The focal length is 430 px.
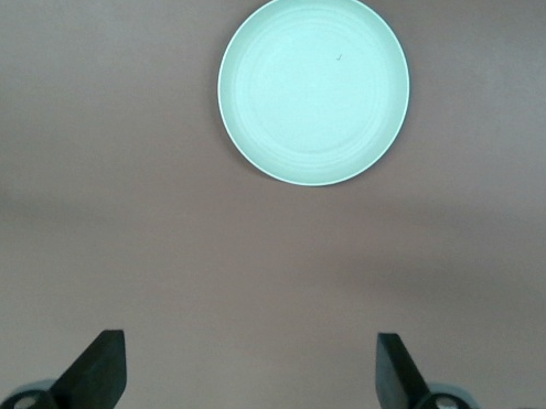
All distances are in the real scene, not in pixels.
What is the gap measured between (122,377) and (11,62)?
1.686 feet

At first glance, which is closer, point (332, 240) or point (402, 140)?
point (402, 140)

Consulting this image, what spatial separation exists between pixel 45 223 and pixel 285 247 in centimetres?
32.1

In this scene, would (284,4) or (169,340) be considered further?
(169,340)

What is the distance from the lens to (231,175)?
21.58 inches

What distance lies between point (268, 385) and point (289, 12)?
1.651ft

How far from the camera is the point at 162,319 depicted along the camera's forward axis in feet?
1.980

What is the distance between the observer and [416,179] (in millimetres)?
539

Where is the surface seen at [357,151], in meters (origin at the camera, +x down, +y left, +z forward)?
(-0.066, -0.105, 0.525)

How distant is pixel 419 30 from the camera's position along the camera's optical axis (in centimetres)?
49.4

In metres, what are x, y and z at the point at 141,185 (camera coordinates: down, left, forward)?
(-0.025, 0.170, 0.556)

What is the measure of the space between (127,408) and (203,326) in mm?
180

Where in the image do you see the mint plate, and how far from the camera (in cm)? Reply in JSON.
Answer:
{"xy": [313, 87], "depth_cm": 51.2}

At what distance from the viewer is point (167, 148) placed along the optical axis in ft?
1.779

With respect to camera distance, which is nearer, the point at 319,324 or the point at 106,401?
the point at 106,401

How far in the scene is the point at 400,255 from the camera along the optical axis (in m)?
0.565

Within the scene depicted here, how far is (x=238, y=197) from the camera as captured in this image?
55.5 cm

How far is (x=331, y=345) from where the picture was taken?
60.3cm
